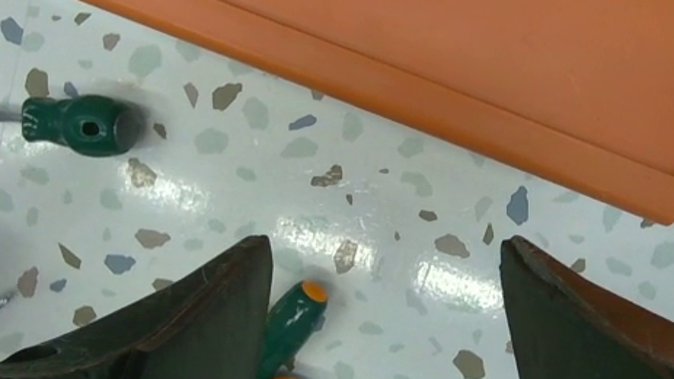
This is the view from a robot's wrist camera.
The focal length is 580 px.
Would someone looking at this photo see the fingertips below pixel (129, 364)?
No.
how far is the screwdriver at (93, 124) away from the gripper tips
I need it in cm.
21.8 cm.
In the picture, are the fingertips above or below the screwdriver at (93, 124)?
Below.
